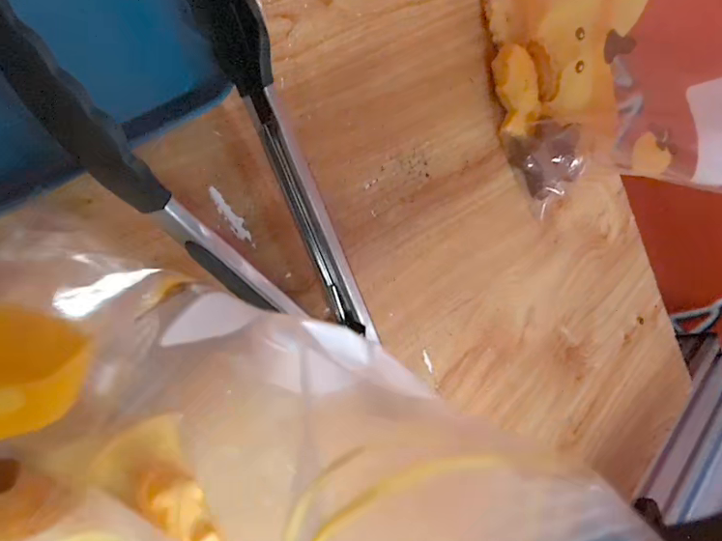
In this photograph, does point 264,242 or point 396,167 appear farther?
point 396,167

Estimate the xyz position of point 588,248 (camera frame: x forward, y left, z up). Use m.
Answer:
(0.512, -0.166, 0.014)

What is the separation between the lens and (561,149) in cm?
45.4

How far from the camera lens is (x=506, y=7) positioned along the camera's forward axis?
17.98 inches

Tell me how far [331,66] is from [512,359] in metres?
0.202

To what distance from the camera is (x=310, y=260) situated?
1.025 feet

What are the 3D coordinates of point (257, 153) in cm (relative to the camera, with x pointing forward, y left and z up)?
(30.0, 4.9, 5.1)

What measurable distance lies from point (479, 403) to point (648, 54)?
217 millimetres

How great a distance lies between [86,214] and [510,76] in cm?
30.7

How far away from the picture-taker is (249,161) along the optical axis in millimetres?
296

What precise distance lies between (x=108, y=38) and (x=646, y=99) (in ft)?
1.041

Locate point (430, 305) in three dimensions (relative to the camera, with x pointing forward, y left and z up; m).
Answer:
(0.373, -0.037, -0.019)

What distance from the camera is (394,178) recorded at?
0.369 metres

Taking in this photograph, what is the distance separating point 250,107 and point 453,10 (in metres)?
0.199

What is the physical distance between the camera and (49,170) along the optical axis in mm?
226

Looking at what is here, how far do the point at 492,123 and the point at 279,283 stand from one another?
215 mm

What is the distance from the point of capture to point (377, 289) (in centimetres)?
34.4

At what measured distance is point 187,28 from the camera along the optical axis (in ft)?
0.918

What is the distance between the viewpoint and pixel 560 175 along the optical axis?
458mm
